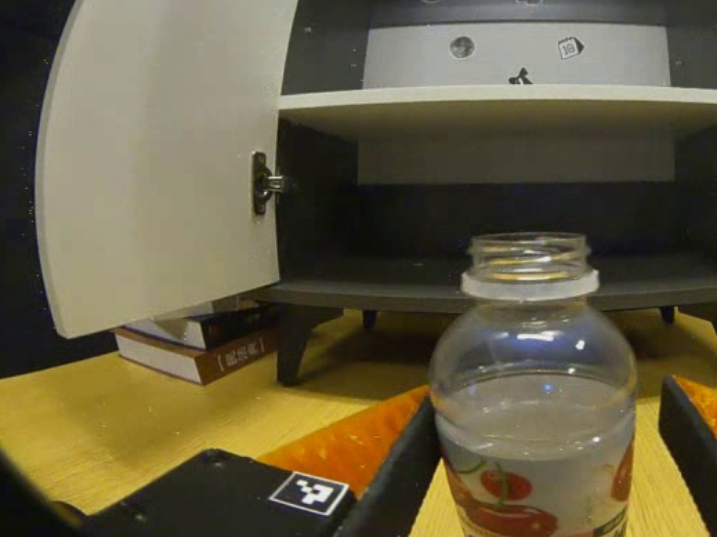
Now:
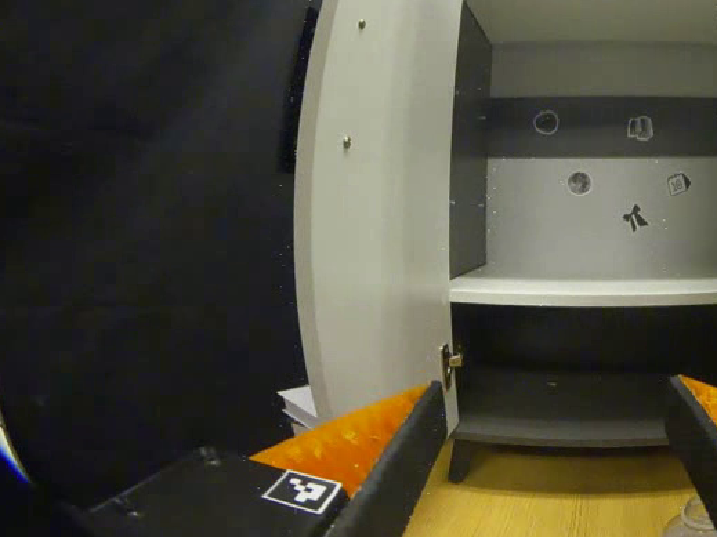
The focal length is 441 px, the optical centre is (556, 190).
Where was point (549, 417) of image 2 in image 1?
[397, 284]
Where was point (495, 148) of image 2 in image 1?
[377, 18]
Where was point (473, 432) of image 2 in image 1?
[296, 292]
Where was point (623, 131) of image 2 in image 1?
out of view
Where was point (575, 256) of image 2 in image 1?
hidden
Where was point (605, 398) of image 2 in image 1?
hidden
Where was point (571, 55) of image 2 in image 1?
out of view
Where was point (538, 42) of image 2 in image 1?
out of view
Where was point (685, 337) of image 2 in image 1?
[586, 223]
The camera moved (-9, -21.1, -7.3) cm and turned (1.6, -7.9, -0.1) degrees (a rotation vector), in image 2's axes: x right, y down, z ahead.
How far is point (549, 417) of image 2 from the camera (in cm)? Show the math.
Same point in image 1: (397, 284)
Lens distortion: too large to triangulate
Estimated depth ≈ 49.3 cm
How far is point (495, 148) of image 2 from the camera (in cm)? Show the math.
Same point in image 1: (377, 18)
Lens distortion: too large to triangulate
Estimated depth ≈ 72.4 cm
